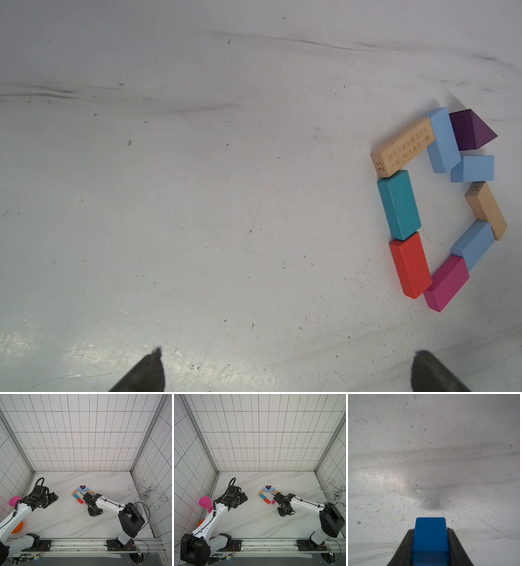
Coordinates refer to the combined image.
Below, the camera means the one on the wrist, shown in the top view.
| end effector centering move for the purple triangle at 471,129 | 20.9 cm to the right; 1.1 cm up |
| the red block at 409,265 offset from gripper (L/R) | 13.8 cm to the right |
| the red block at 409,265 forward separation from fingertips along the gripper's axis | 17.4 cm |
